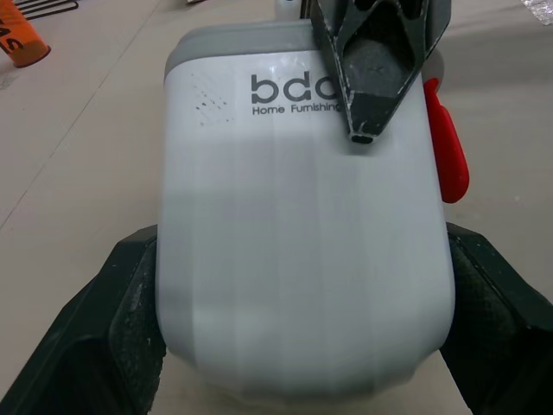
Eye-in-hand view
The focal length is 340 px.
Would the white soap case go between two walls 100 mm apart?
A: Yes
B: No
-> A: Yes
